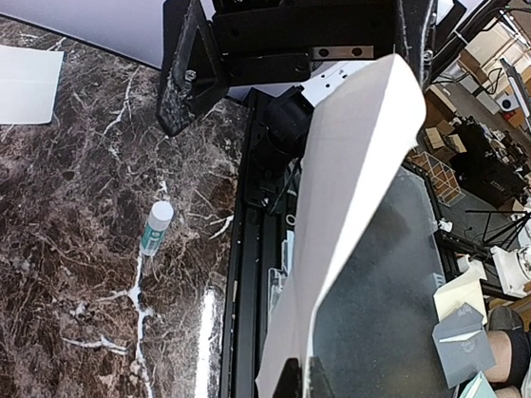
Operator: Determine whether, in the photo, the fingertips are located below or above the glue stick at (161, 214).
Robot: Below
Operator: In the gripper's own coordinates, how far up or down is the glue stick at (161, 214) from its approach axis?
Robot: Down: 53 mm
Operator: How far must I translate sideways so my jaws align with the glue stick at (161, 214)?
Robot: Left: 137 mm
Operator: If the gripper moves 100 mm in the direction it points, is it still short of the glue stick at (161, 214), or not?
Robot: Yes
